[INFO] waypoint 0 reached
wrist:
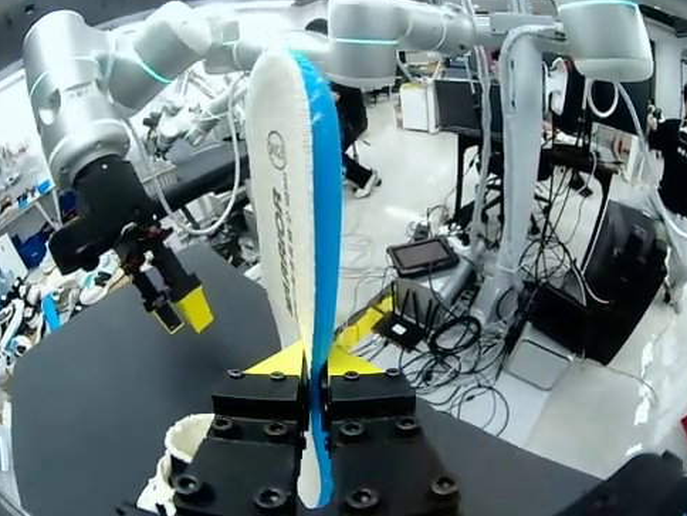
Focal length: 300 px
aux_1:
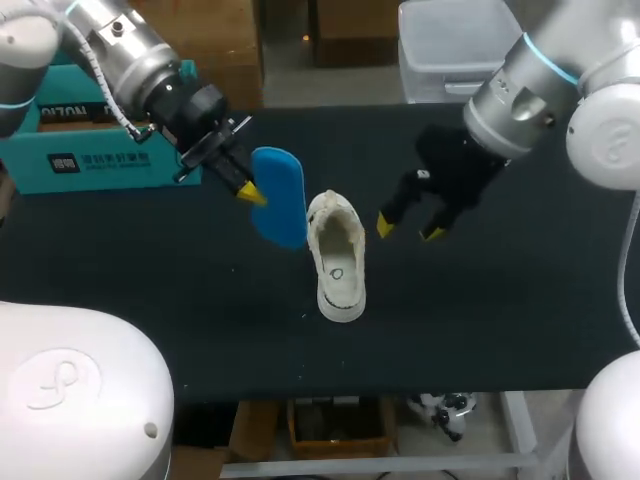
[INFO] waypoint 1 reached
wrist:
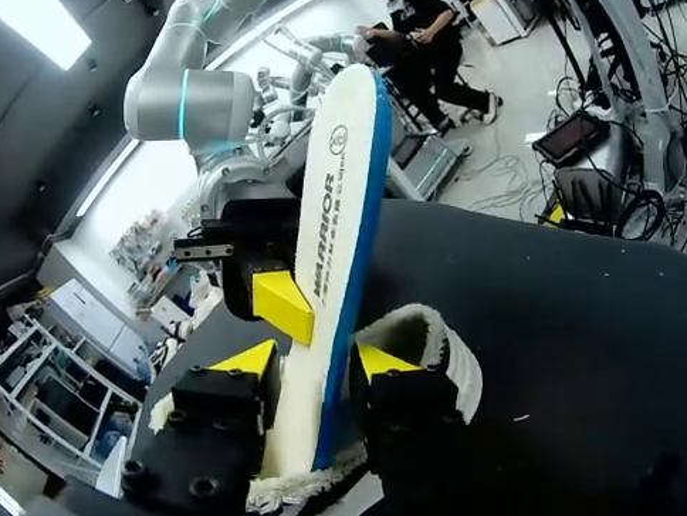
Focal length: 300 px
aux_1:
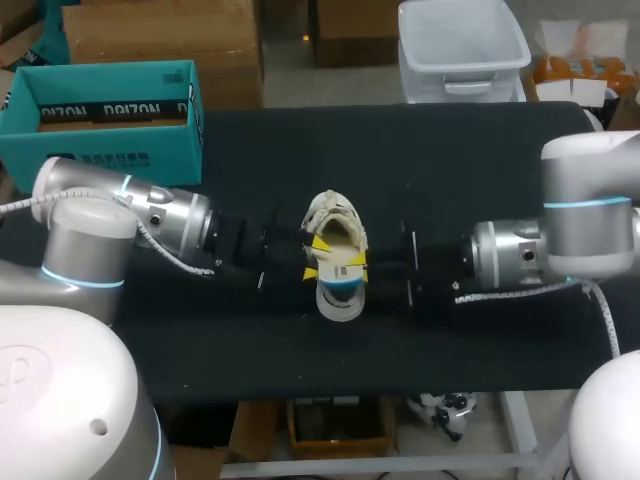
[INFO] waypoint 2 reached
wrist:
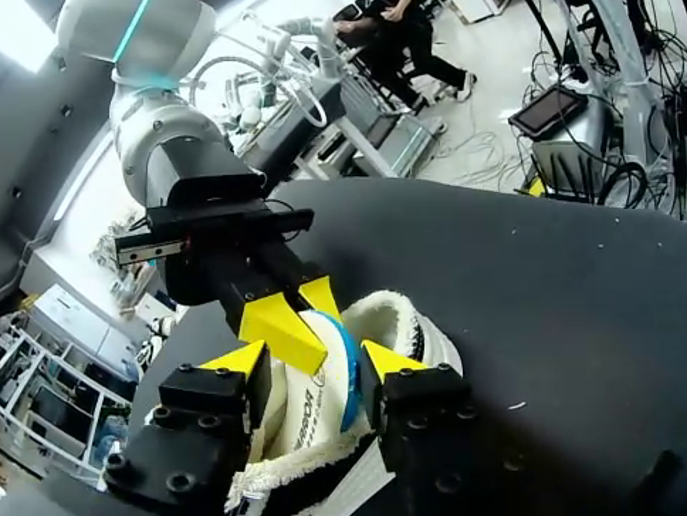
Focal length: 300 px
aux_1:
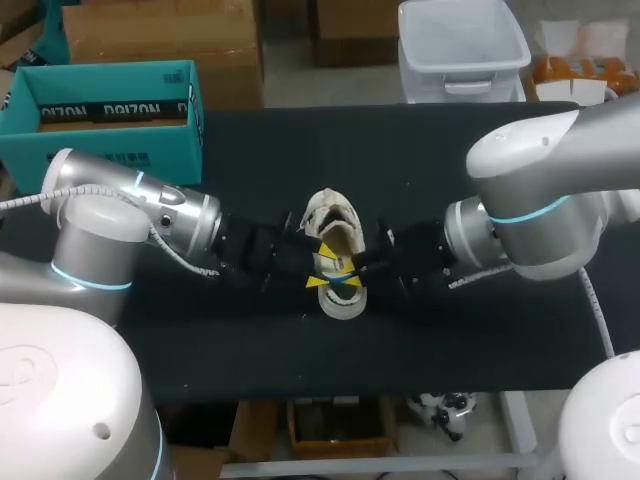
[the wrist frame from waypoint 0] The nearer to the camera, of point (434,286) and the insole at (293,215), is the insole at (293,215).
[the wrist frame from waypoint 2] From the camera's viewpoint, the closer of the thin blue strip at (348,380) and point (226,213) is the thin blue strip at (348,380).
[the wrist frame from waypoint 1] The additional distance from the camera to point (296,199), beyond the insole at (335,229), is 121 mm.
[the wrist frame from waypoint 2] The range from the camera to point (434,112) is 2050 mm.
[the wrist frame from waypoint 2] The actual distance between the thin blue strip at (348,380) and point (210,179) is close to 134 mm.
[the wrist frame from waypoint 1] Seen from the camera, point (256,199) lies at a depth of 216 mm.
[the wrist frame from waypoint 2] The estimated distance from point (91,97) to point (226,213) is 4769 mm.
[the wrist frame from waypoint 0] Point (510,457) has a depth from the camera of 254 mm.
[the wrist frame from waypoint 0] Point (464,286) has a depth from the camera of 1196 mm.
